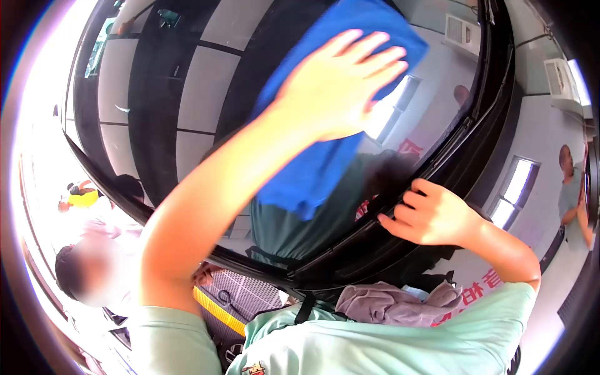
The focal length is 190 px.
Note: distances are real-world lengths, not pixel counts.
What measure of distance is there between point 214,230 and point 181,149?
131.8 cm

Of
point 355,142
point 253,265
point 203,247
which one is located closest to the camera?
point 203,247

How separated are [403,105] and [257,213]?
1584mm

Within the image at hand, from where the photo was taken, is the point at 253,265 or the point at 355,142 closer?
the point at 355,142

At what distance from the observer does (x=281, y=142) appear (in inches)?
7.49

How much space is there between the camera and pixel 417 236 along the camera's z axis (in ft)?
0.738

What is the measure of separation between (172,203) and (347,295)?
397mm

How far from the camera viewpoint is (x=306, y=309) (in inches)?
18.09

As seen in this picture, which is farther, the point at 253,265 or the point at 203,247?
the point at 253,265

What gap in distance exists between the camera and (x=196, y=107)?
1.126 m

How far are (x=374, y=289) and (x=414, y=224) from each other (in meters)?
0.192

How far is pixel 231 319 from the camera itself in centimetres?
202.8

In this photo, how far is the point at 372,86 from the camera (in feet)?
0.647

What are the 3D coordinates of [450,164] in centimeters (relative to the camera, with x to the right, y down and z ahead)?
(28.2, -4.0, 30.7)

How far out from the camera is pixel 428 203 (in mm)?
228

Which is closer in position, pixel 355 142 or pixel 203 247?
pixel 203 247

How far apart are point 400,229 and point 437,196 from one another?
0.233 ft

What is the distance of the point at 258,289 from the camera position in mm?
1863

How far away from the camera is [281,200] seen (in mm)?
277

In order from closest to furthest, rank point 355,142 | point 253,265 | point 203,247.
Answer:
point 203,247 → point 355,142 → point 253,265

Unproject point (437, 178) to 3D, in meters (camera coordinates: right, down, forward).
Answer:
(0.253, -0.011, 0.319)

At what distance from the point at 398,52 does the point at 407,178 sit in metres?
0.200

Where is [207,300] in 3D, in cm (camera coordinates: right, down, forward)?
(-149.3, 169.6, 212.5)
